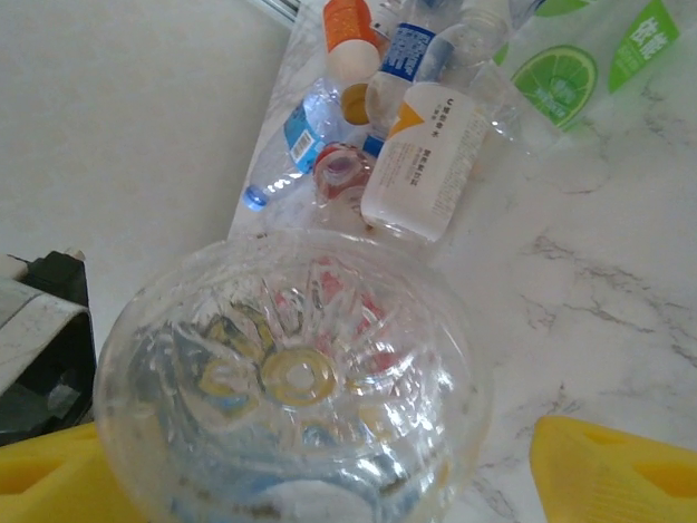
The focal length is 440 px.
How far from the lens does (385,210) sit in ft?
0.996

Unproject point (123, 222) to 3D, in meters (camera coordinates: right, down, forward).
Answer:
(-0.356, -0.062, 0.690)

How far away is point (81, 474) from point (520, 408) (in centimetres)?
24.3

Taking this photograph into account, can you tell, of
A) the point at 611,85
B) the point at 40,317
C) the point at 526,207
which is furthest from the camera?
the point at 526,207

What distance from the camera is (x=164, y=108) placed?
2.350 feet

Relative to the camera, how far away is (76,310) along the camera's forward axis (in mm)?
107

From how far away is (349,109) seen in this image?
1.465ft

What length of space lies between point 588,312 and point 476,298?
0.075 metres

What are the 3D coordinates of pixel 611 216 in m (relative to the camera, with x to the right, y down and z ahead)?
(0.148, -0.025, 0.246)

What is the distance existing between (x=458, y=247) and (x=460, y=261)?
0.039 ft

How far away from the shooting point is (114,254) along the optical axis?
27.00 inches

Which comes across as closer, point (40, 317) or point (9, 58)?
point (40, 317)

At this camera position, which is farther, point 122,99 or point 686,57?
point 122,99

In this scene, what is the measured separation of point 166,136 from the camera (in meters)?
0.721

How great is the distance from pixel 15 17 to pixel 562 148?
0.718 m

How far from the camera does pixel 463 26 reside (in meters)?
0.333

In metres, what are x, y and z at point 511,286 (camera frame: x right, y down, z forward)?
(0.106, 0.016, 0.284)

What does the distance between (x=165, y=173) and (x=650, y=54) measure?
673mm

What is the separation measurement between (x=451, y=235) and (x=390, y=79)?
14.8cm

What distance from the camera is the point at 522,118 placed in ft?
0.863

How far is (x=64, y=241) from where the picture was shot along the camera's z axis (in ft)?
2.113

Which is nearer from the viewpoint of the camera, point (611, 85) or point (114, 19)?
point (611, 85)

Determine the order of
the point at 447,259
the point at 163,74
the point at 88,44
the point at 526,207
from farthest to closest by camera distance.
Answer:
the point at 163,74 > the point at 88,44 > the point at 447,259 > the point at 526,207
